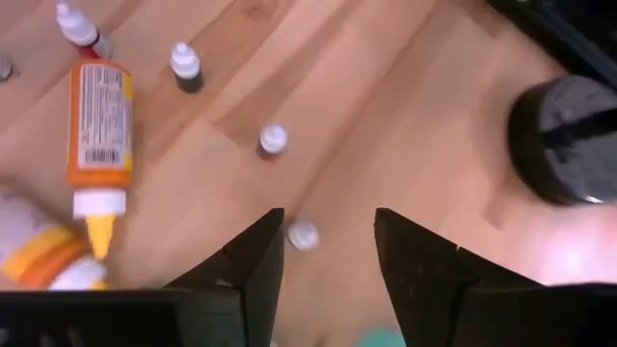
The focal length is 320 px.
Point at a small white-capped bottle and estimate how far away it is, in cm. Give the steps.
Pixel: (185, 59)
Edges: (174, 72), (199, 63)
Apparent span = √((199 - 174)² + (72 - 63)²) = 27 px
Physical span ≈ 1.7 cm
Distance from the camera = focal length × physical span / apparent span = 320 × 1.7 / 27 = 20.1 cm
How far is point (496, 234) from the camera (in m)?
0.279
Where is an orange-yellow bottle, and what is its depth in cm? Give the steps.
Pixel: (99, 170)
Edges: (99, 60), (99, 258)
Apparent span = 258 - 60 = 198 px
Physical span ≈ 12.1 cm
Distance from the camera = focal length × physical span / apparent span = 320 × 12.1 / 198 = 19.6 cm
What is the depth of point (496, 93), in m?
0.309
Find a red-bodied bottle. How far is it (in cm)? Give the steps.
Pixel: (80, 32)
Edges: (72, 42), (93, 23)
Apparent span = √((93 - 72)² + (42 - 23)²) = 28 px
Physical span ≈ 1.7 cm
Distance from the camera = focal length × physical span / apparent span = 320 × 1.7 / 28 = 19.4 cm
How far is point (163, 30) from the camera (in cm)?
23.9
